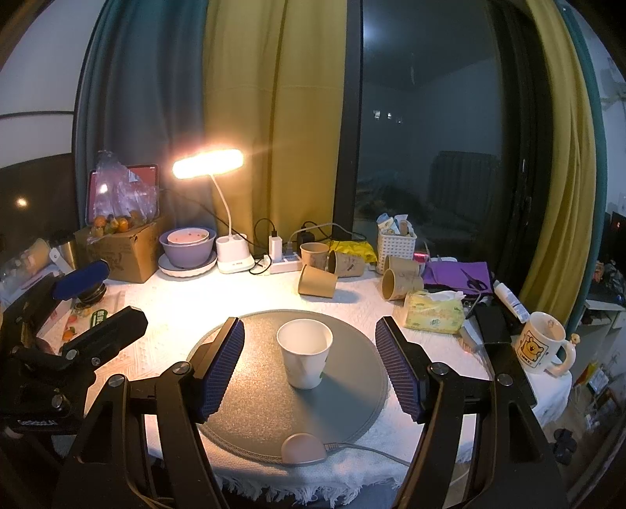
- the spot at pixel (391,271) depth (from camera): 53.6 cm
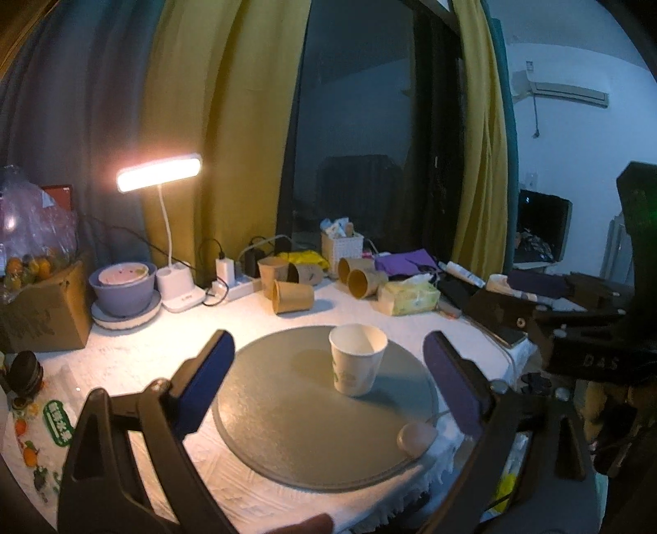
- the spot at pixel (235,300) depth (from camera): 55.5 cm
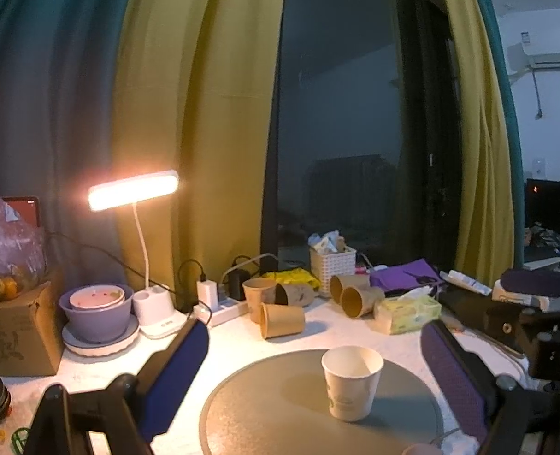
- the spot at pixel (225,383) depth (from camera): 37.5 cm
